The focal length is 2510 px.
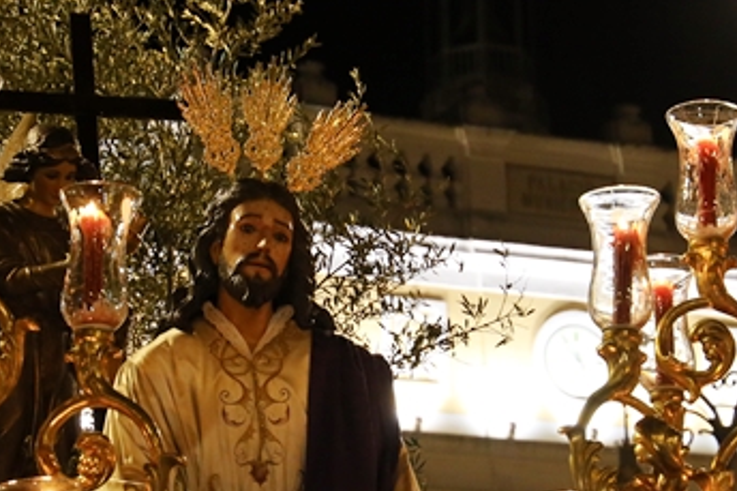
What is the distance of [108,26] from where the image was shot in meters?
14.3

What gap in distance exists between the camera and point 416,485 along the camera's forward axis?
698cm

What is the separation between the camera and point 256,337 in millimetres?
7095

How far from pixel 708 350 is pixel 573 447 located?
0.67m

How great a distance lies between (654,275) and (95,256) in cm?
201

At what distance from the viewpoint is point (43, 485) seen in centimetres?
601

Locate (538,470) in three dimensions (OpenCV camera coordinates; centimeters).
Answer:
(191, 253, 2822)

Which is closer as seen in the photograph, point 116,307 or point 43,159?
point 116,307

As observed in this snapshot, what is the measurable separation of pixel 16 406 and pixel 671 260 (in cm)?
216

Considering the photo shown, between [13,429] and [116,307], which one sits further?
[13,429]

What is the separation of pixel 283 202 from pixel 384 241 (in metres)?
8.36

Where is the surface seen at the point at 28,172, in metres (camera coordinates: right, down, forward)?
(-1.15, -0.25, 8.50)

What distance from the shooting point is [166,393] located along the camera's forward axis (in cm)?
692

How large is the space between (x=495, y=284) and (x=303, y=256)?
72.6 feet

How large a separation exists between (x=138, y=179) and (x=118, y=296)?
711 centimetres

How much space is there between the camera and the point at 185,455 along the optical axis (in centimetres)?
690

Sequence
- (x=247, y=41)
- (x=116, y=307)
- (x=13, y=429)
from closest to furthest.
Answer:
(x=116, y=307) < (x=13, y=429) < (x=247, y=41)

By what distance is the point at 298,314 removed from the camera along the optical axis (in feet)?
23.4

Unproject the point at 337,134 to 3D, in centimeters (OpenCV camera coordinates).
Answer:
(-9, -33, 747)

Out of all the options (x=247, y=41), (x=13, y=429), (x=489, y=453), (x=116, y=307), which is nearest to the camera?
(x=116, y=307)

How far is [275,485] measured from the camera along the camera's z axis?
688 centimetres

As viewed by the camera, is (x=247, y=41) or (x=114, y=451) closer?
(x=114, y=451)

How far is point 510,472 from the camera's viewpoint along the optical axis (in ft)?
91.6
